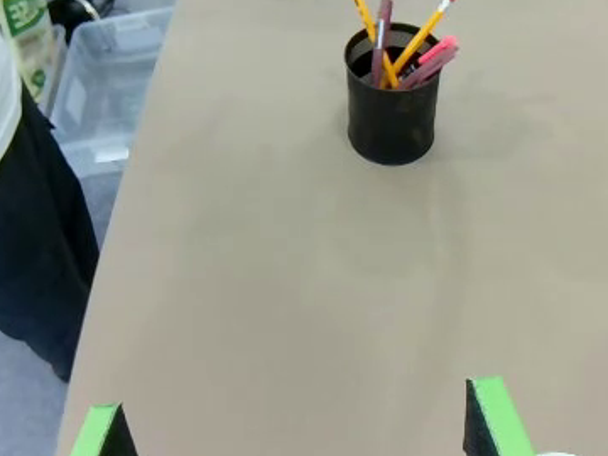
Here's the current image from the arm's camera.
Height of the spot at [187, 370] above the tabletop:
0.0 inches
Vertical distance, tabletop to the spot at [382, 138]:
1.3 inches
